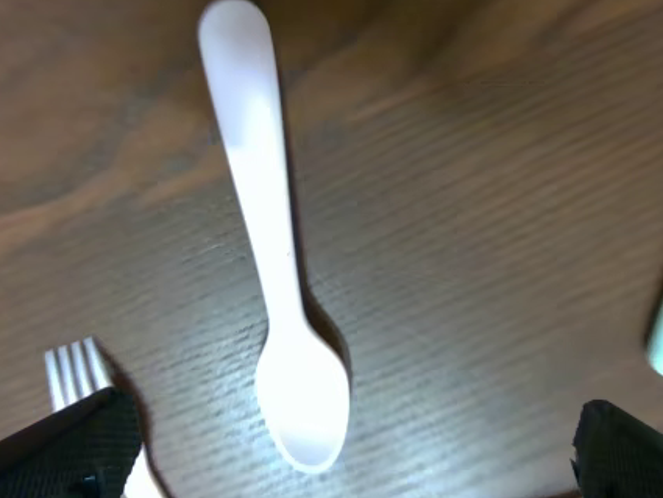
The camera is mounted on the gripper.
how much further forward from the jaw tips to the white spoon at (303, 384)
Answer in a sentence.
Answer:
Moving straight along its axis, the tool tip reaches the level of the white spoon at (303, 384) after 2.8 inches.
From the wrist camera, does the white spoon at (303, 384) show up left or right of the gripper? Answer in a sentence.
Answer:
In this image, the white spoon at (303, 384) sits on the gripper's left.
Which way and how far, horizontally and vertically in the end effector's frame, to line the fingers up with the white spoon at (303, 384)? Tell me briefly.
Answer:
Move the gripper 0.7 inches left and 1.9 inches down.
